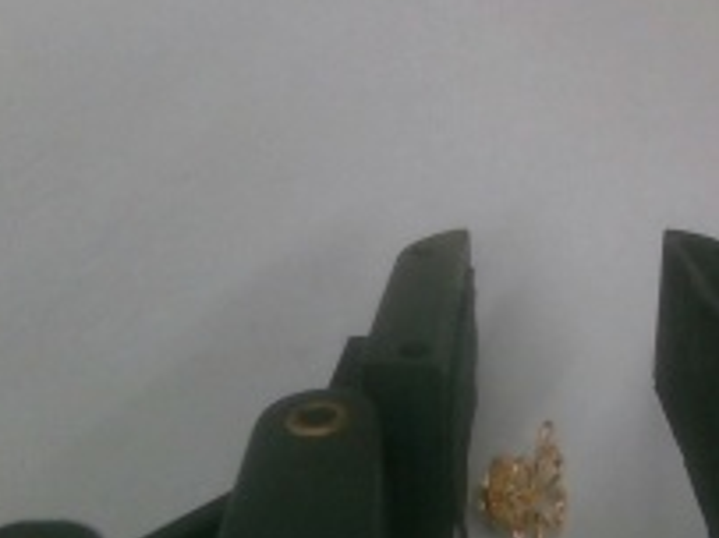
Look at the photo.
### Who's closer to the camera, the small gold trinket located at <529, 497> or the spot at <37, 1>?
the small gold trinket located at <529, 497>

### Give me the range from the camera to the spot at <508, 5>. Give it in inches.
6.6 inches

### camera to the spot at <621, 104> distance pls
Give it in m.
0.158 meters

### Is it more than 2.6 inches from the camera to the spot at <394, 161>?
yes

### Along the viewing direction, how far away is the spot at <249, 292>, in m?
0.139 meters

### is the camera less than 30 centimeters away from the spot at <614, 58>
yes

